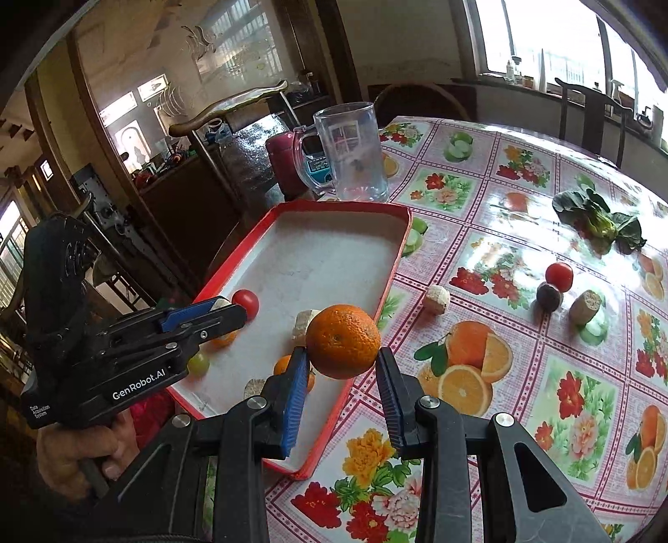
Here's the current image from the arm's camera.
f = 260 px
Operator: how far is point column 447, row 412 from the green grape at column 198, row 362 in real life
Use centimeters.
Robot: It's about 23.6cm.
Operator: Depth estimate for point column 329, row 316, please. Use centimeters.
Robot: Point column 329, row 316 sits about 11.8cm away.
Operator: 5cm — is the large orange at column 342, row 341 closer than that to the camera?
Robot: no
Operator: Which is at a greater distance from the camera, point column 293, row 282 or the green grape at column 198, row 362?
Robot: The more distant is point column 293, row 282.
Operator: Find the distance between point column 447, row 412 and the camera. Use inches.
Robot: 2.8in.
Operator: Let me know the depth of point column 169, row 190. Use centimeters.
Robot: It's 88.0cm away.
